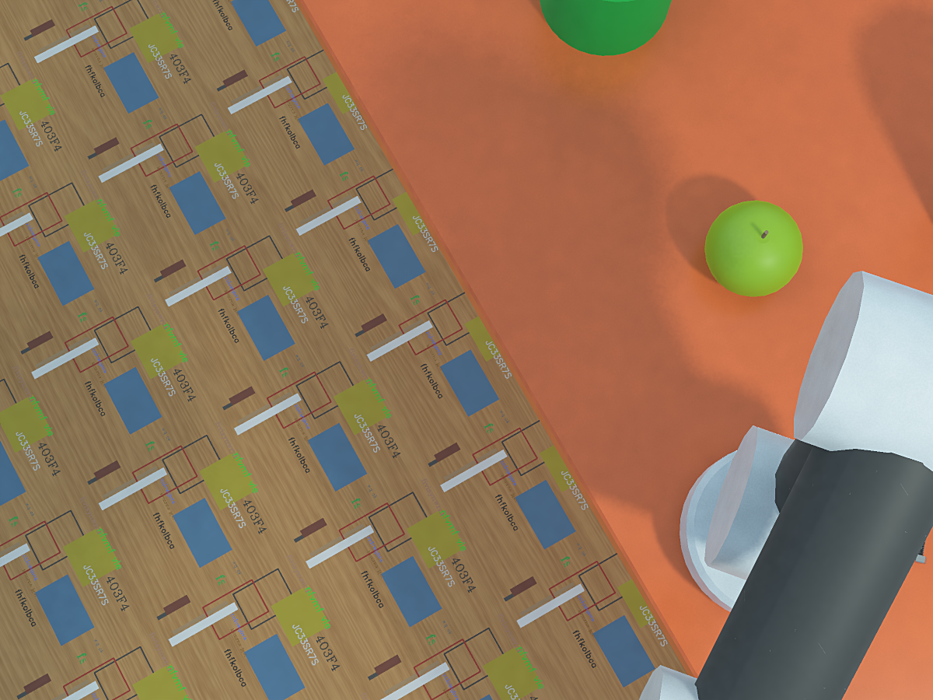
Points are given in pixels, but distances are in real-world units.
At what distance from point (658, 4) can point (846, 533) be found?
1.336 feet

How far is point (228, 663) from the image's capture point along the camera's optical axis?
1.456m

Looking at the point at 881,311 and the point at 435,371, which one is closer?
the point at 881,311

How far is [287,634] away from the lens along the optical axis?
1.461m

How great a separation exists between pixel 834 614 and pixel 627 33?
43.9 centimetres

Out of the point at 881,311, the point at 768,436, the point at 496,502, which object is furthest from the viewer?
the point at 496,502

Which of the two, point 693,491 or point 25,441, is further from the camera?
point 25,441

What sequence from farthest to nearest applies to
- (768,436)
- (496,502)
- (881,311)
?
(496,502)
(768,436)
(881,311)

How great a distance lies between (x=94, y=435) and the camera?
1.503 meters

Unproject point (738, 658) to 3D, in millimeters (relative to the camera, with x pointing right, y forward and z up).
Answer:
(127, 628, -144)

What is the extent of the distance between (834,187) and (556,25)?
0.217 metres

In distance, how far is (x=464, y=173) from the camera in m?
0.910

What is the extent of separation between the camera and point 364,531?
58.36 inches

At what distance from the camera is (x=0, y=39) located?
159.3cm

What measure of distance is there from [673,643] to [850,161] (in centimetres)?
34.3

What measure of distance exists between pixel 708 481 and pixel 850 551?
0.234 meters

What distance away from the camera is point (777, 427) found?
87.6cm

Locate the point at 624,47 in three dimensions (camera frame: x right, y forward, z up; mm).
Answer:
(107, 915, 206)

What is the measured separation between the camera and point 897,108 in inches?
36.13

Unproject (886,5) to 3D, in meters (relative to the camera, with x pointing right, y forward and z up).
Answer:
(0.291, 0.932, 0.239)

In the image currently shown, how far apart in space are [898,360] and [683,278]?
12.73 inches

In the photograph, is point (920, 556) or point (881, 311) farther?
point (920, 556)

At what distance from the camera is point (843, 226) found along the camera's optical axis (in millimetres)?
902
